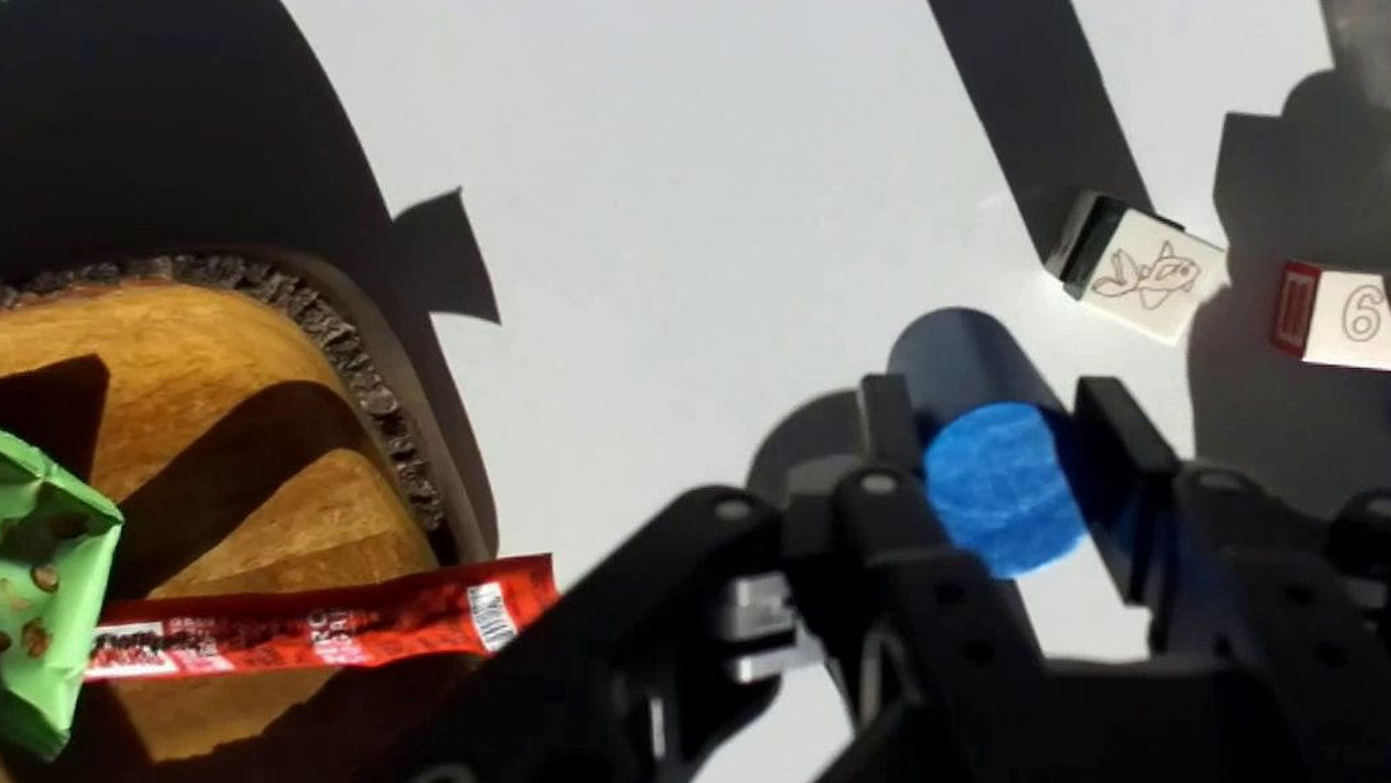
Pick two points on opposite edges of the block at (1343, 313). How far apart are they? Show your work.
True size: about 2.9 cm
Endpoints: (1336, 364), (1350, 271)
Size in pixels = sqrt((1350 - 1336)^2 + (364 - 271)^2) = 94 px
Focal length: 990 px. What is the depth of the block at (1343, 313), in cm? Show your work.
Depth = focal length * true size / size in pixels = 990 * 2.9 / 94 = 30.5 cm
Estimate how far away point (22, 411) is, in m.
0.351
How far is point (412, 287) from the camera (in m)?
0.354
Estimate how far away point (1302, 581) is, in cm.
10.0
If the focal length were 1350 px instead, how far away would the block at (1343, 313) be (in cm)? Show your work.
Depth = focal length * true size / size in pixels = 1350 * 2.9 / 94 = 41.6 cm
